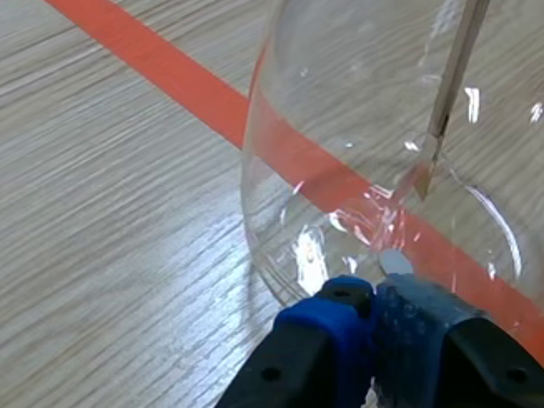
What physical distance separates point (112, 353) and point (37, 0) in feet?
0.554

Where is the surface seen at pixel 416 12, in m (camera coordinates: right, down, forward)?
(0.027, -0.035, 0.123)

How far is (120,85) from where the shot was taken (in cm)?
24.5

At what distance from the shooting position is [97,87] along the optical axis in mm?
244

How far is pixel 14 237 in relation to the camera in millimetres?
197

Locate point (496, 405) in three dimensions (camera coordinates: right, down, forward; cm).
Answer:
(3.0, 2.7, 8.2)

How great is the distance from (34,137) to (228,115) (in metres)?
0.065

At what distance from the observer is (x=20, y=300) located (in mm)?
182

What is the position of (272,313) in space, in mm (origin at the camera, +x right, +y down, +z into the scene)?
(0, 31, 181)

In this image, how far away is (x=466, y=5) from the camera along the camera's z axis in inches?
4.68

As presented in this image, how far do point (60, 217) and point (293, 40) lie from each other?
0.321ft

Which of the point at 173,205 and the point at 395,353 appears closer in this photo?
the point at 395,353

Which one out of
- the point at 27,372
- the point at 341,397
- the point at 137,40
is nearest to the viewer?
the point at 341,397

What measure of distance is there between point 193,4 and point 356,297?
19.7 centimetres

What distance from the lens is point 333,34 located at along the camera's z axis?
0.137 metres

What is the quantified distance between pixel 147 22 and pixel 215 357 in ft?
0.503

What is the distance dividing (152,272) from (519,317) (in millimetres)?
104

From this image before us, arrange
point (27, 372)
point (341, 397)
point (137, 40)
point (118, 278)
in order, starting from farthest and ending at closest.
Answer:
point (137, 40) > point (118, 278) > point (27, 372) > point (341, 397)

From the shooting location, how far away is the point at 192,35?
266 mm

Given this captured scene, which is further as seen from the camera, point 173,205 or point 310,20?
point 173,205

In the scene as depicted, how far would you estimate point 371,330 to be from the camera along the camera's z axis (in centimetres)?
12.0

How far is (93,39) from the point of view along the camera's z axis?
0.263 m

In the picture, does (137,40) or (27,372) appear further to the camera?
(137,40)
